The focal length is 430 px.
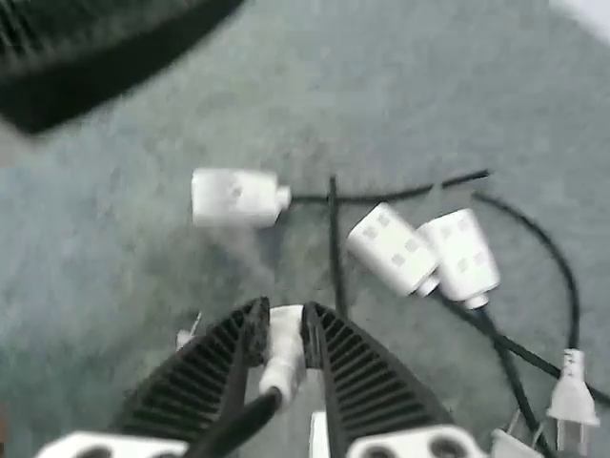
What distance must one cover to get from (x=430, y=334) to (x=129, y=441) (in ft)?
0.682

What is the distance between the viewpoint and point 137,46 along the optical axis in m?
0.086

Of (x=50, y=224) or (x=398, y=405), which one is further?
(x=50, y=224)

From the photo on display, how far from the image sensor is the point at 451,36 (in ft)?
1.093

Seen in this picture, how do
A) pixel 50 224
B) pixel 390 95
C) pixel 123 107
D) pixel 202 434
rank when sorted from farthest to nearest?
pixel 390 95
pixel 123 107
pixel 50 224
pixel 202 434

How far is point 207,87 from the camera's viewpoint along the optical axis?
29.1 cm

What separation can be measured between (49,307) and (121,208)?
6.5 cm

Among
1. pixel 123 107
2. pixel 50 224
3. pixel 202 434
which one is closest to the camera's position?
pixel 202 434

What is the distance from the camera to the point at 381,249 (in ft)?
0.805

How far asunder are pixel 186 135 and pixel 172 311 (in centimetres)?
11.2

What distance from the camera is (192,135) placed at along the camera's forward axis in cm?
27.7

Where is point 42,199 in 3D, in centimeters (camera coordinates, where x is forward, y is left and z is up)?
(25.0, 15.8, 1.7)

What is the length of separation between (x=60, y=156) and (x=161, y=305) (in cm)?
11.3

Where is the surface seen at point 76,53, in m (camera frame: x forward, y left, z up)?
(0.080, 0.045, 0.033)

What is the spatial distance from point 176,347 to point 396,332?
12.2 cm

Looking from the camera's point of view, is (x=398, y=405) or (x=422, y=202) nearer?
(x=398, y=405)

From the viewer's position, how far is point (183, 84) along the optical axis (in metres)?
0.289

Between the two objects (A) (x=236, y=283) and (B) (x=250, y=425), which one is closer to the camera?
(B) (x=250, y=425)

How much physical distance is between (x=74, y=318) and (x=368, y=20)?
11.20 inches

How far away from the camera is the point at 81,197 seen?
25.4 centimetres

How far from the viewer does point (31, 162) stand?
0.258 meters

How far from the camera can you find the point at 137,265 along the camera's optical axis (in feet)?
0.801

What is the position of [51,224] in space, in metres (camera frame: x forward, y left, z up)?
(0.246, 0.150, 0.003)
